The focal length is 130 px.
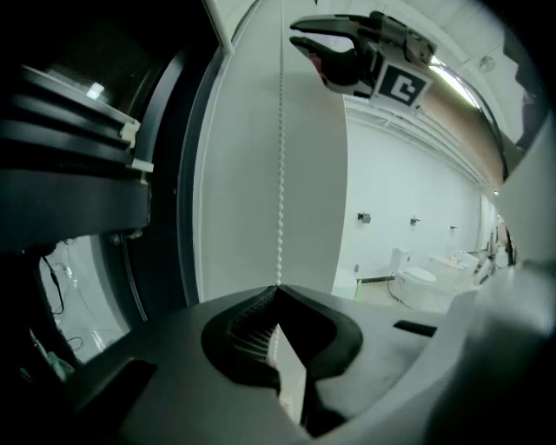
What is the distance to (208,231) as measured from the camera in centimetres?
19.8

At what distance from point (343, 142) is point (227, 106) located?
20.2cm

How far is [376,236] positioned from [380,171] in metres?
1.03

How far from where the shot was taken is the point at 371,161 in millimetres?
1672

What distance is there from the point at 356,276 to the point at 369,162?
184.6cm

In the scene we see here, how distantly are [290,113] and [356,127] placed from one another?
7.597ft

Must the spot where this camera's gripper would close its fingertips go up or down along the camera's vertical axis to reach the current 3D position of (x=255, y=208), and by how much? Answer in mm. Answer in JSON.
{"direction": "up", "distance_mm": 74}

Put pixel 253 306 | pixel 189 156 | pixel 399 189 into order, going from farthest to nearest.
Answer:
1. pixel 399 189
2. pixel 189 156
3. pixel 253 306

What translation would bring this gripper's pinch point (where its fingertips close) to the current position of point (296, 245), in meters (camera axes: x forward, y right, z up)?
(0.082, 0.019, 0.018)

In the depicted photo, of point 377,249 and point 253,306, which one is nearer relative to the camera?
point 253,306

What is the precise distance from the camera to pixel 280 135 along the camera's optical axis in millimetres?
174

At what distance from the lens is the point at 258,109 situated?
0.17m

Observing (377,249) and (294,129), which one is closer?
(294,129)

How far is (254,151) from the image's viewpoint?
0.18m

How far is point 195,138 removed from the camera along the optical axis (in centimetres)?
16.7

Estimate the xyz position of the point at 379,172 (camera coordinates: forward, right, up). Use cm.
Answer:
(168.1, 157.1, 77.5)

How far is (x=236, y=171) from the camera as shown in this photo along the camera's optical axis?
186 mm

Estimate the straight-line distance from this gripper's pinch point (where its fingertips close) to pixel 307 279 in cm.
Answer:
10.2

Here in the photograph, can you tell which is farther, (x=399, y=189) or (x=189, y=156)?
(x=399, y=189)

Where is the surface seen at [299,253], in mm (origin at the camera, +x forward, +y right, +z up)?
(193, 31, -47)

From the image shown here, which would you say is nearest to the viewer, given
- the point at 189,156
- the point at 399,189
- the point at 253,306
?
the point at 253,306

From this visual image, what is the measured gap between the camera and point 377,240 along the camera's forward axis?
1.79 meters

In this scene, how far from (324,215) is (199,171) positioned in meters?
0.21

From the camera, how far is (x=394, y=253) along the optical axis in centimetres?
175.6

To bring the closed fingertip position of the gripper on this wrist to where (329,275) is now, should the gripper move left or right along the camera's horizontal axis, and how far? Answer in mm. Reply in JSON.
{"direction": "right", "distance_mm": 74}

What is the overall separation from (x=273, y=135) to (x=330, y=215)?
0.486ft

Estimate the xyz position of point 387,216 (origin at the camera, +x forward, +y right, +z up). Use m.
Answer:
(1.739, 1.727, 0.084)
